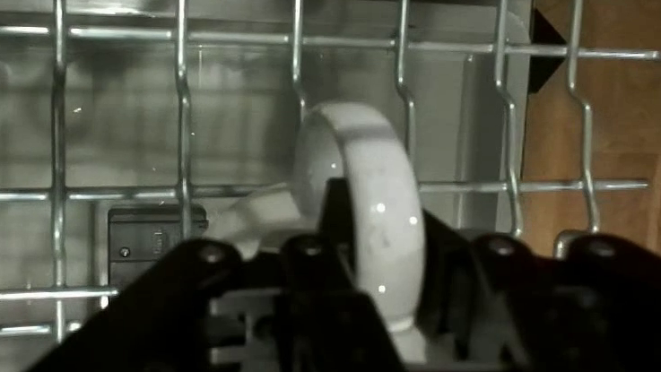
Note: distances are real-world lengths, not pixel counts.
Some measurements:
Can you estimate how far the spot at column 456, row 127 is from the spot at column 34, row 160?
About 0.425 m
In terms of depth, which comes first from the camera: the spot at column 34, row 160 or the spot at column 456, row 127?
The spot at column 34, row 160
Estimate how far the spot at column 195, row 15 lies from the spot at column 247, row 146 in the physical scene.
About 0.139 m
Not the pixel distance, the real one: how far is the spot at column 381, row 71 from the spot at column 483, row 142?
About 0.125 m
From this vantage point, how far off is the spot at column 380, row 59?
About 0.668 m
